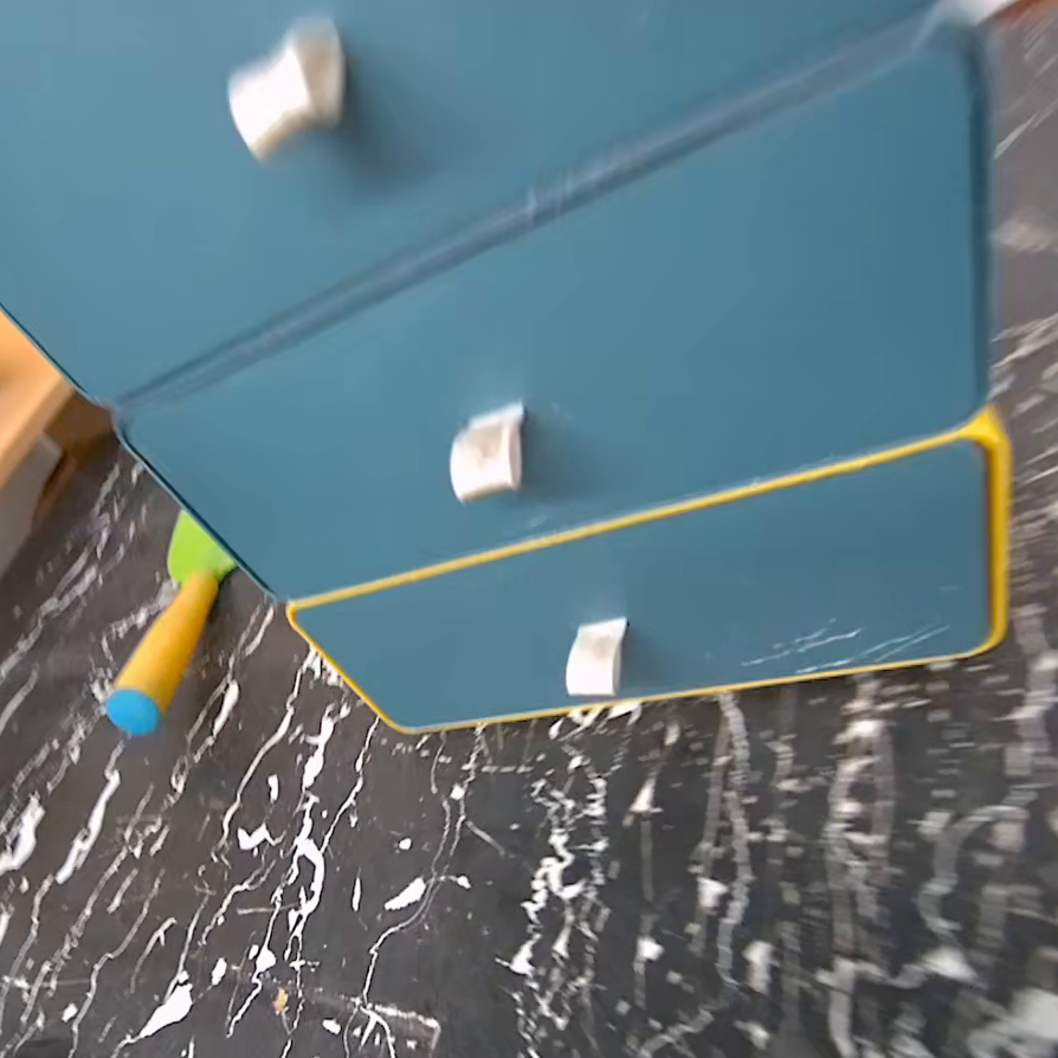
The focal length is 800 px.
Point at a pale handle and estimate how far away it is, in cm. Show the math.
Location: (286, 92)
Edge pixels: (234, 116), (343, 62)
Size in pixels = sqrt((343 - 234)**2 + (116 - 62)**2) = 122 px
Actual size ~ 2.0 cm
Depth = focal length * actual size / size in pixels = 800 * 2.0 / 122 = 13.1 cm
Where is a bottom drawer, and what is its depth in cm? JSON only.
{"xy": [831, 571], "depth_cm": 19.7}
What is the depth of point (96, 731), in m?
0.423
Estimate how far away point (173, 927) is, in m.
0.309
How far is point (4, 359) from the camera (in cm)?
67.4
